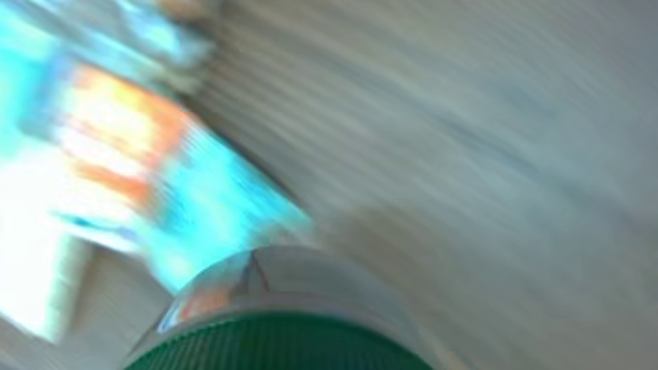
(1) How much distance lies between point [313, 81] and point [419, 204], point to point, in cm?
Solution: About 8.3cm.
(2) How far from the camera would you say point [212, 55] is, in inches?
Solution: Close to 12.6in.
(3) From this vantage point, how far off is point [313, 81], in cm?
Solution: I'd say 31.5cm.
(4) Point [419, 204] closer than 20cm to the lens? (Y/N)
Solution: N.
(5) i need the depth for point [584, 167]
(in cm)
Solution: 30.0cm from the camera.
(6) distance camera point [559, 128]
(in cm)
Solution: Roughly 30.2cm.
